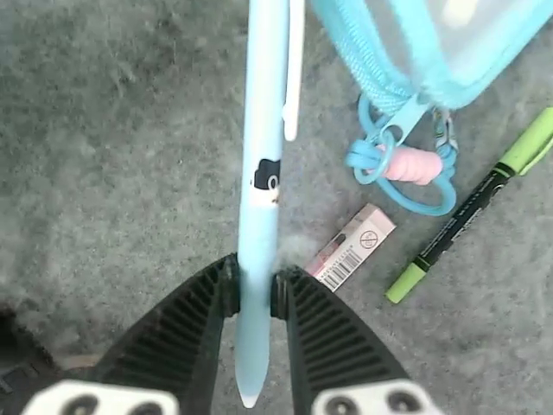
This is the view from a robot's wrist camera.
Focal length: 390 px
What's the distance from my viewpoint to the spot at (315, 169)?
Around 212mm.

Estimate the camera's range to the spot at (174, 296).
Around 105mm.

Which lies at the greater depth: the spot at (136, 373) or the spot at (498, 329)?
The spot at (498, 329).

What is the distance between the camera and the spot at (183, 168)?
Around 204mm.

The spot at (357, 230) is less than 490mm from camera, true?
Yes.

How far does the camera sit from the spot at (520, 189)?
Around 229mm.

